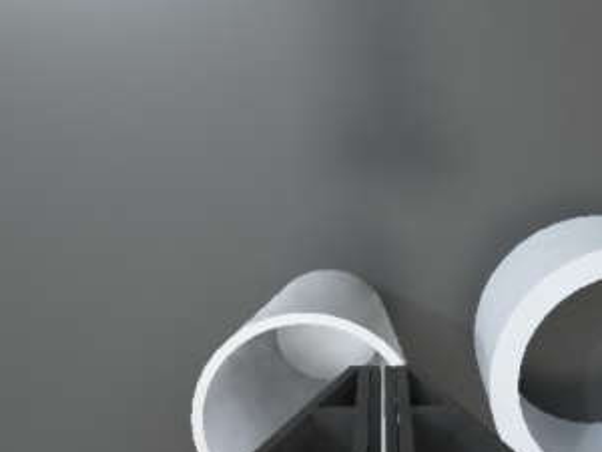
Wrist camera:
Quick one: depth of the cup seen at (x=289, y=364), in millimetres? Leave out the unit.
304
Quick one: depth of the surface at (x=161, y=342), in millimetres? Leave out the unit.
314
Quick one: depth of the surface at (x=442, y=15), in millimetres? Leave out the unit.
275
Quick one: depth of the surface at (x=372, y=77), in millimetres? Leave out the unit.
283
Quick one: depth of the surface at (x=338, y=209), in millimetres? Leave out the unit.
295
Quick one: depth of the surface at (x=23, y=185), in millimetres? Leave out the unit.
307
